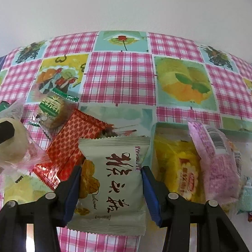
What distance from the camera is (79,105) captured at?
0.724ft

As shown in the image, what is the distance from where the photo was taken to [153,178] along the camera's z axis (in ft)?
0.330

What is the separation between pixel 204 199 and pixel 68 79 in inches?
11.39

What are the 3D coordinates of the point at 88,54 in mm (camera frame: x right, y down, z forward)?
(-74, -152, 261)

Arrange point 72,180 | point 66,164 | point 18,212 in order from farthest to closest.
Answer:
point 66,164 > point 72,180 > point 18,212

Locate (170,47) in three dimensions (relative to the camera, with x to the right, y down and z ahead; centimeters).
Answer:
(10.5, -17.4, 27.0)

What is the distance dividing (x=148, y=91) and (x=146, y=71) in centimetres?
4.4

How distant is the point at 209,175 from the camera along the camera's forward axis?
0.115 meters

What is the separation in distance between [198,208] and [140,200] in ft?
0.161

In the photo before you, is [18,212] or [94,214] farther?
[94,214]

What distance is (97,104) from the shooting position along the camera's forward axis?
220 millimetres

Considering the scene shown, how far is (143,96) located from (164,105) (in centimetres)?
3.7

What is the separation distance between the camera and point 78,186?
3.90 inches

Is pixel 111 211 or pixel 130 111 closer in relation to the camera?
pixel 111 211

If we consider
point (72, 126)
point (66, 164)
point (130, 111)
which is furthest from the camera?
point (130, 111)

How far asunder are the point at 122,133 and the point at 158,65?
6.11 inches

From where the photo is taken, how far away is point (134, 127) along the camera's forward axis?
0.676 ft

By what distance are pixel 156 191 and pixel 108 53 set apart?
0.267 metres

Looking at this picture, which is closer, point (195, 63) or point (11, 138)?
point (11, 138)

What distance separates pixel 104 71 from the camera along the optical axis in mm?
245

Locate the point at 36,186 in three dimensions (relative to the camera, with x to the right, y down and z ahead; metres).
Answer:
(-0.132, 0.091, 0.165)

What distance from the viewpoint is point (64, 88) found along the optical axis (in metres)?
0.234

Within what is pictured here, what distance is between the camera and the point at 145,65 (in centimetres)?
24.9
